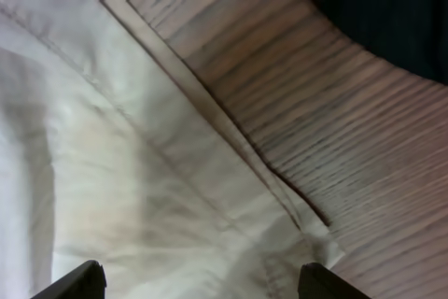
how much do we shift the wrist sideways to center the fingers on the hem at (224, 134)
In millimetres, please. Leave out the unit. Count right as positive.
12
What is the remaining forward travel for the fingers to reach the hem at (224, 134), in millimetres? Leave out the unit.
79
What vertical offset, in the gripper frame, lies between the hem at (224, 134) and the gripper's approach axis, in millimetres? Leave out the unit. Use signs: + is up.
21
